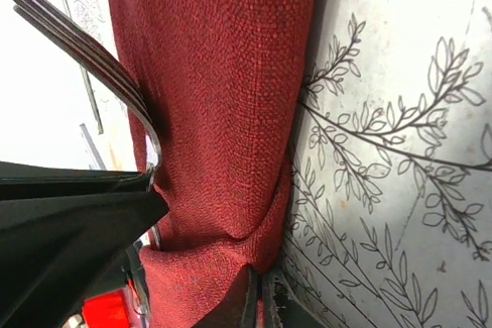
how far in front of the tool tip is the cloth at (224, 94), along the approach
Roughly 1.1 centimetres ahead of the tips.
